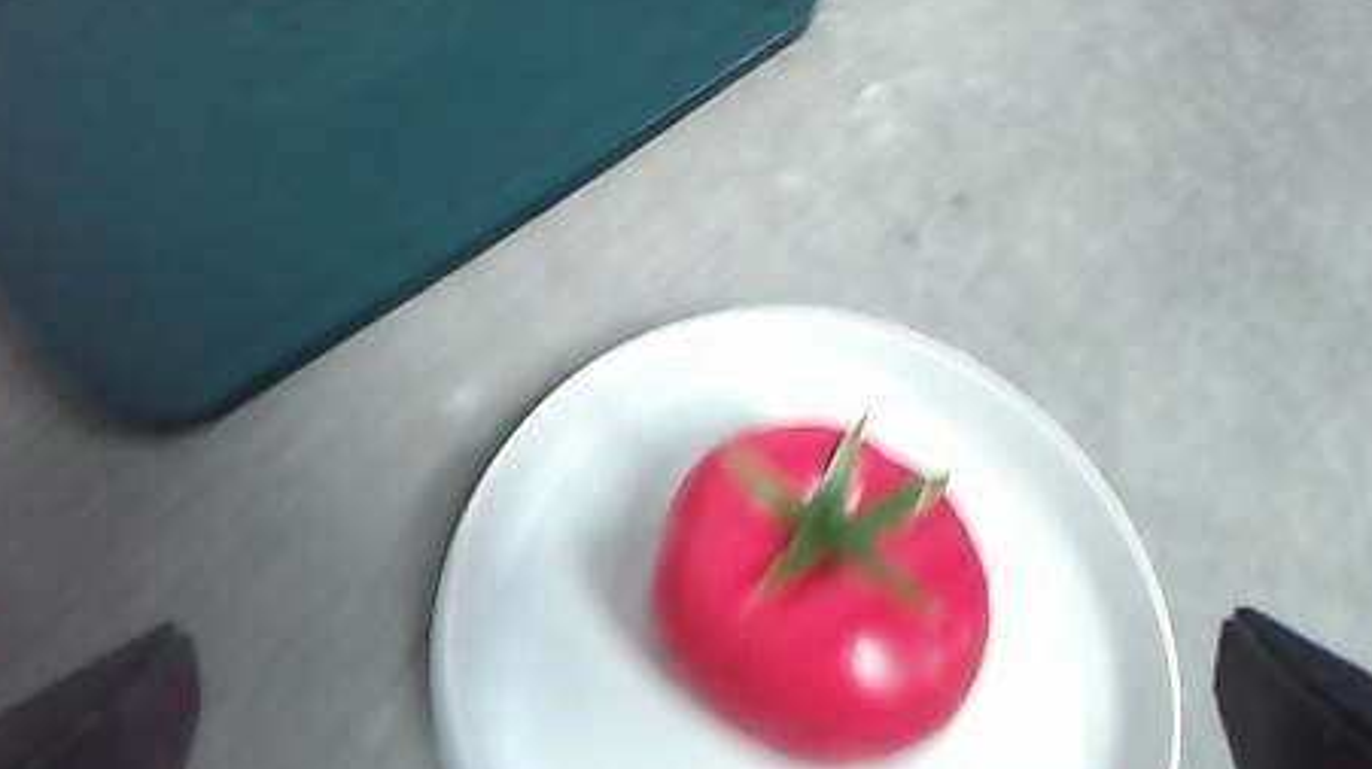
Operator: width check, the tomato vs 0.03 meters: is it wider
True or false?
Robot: True
